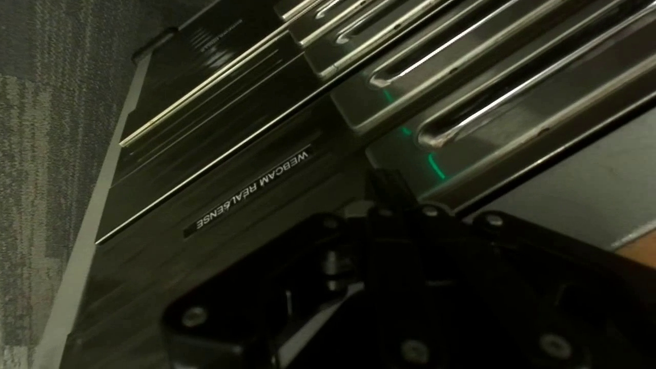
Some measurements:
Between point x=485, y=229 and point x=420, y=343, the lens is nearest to point x=420, y=343.
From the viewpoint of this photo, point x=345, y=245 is 0.12 m away.
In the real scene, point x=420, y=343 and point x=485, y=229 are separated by 0.06 m, point to point.
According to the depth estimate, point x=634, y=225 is 0.12 m from the camera.
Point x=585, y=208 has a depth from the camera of 0.13 m.
